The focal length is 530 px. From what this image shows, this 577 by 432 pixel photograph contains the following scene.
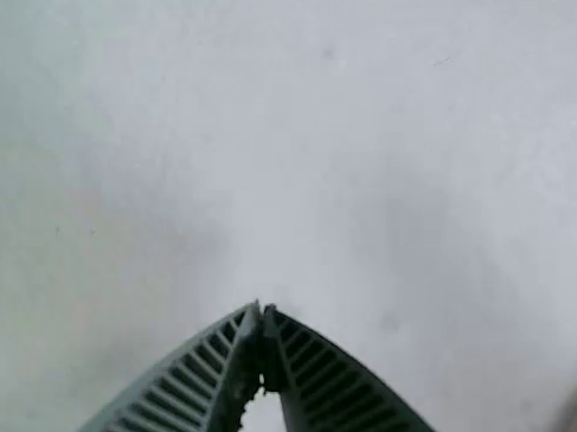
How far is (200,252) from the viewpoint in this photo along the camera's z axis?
154 millimetres

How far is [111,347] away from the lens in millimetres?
147

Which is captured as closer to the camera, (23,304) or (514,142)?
(23,304)

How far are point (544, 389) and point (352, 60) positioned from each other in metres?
0.115

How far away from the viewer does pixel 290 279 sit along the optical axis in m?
0.155

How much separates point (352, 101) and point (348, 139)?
0.012 m

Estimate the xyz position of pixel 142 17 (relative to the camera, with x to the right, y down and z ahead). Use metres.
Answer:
(-0.044, -0.060, 0.163)

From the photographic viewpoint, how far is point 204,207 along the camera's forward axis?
156 millimetres

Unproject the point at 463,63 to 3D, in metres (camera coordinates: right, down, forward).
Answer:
(0.056, -0.048, 0.171)

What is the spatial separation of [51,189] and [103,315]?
38mm

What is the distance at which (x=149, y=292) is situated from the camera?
151 millimetres

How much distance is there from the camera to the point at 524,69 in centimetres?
17.2

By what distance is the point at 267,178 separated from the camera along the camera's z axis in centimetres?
15.9

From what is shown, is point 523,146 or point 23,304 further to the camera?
point 523,146

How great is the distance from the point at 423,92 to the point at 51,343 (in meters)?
0.131

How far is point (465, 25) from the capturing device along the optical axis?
0.173m

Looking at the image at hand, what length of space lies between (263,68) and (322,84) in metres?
0.019

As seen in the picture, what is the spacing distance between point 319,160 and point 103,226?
0.065 meters

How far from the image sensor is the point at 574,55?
17.5 centimetres

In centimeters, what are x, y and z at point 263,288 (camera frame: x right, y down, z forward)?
(-0.7, 2.1, 15.4)
